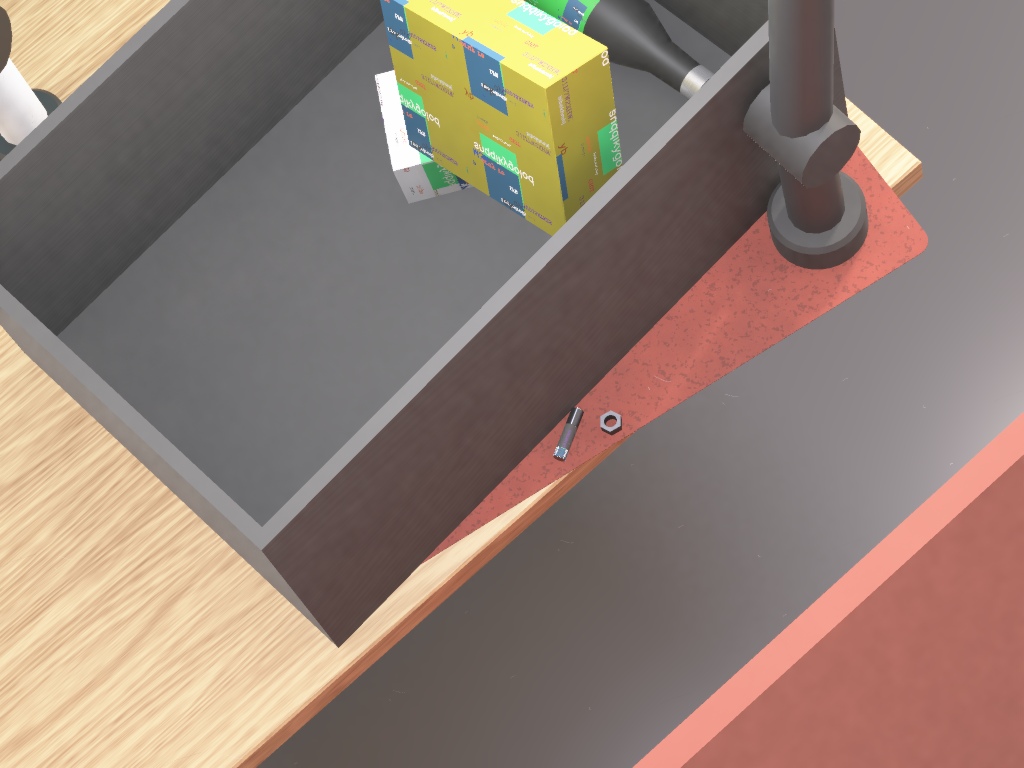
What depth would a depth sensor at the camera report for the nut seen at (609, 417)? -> 2.08 m
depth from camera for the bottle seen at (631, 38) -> 2.16 m
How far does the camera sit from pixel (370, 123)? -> 2.24 m
